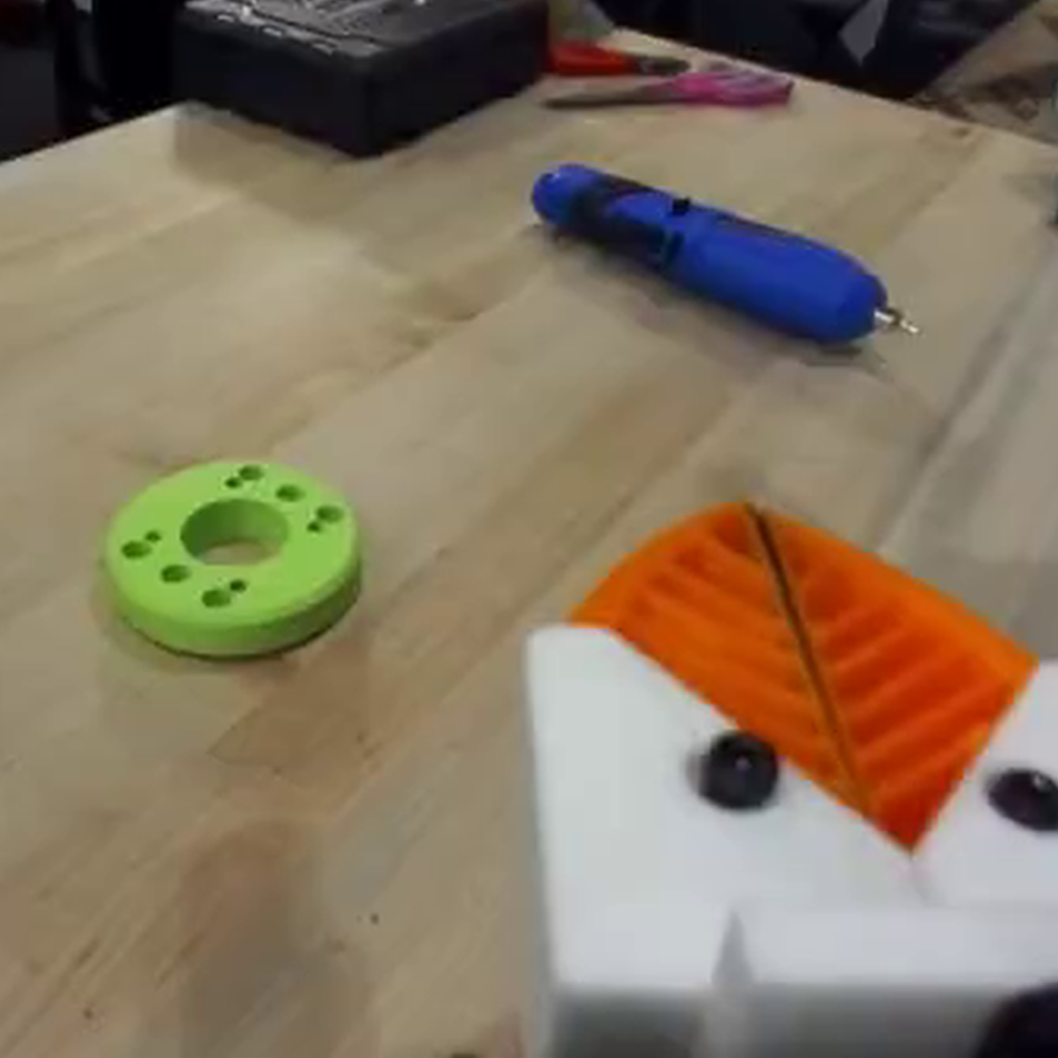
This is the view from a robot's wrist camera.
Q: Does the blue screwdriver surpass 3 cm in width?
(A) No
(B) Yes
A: (B)
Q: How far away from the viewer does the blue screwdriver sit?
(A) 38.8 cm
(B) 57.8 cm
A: (B)
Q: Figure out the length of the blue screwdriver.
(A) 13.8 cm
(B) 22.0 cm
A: (B)
